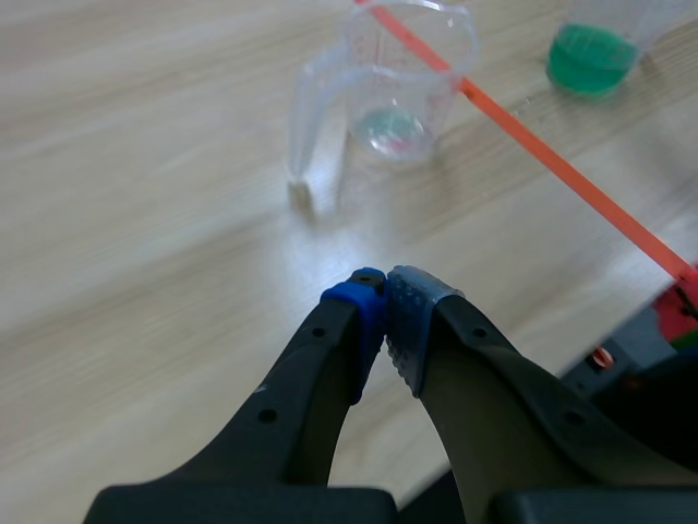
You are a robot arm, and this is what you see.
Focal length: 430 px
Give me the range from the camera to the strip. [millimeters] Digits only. 344
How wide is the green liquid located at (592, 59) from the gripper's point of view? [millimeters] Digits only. 73
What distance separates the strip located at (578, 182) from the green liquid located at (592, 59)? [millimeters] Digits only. 129
